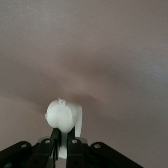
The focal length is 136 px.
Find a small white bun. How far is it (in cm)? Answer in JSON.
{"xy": [63, 115], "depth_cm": 14.7}
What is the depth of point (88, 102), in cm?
19.7
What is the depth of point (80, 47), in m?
0.17
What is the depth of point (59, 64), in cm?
18.4
